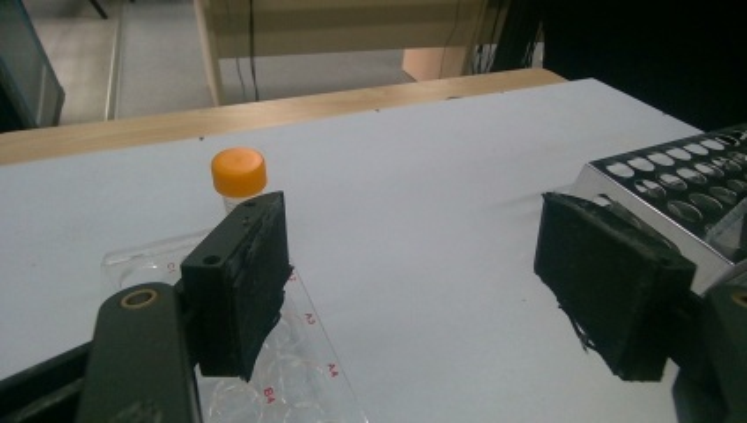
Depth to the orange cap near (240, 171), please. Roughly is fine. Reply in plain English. The orange cap near (240, 171) sits 0.15 metres from the camera.
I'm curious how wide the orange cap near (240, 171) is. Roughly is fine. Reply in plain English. The width across the orange cap near (240, 171) works out to 0.02 metres.
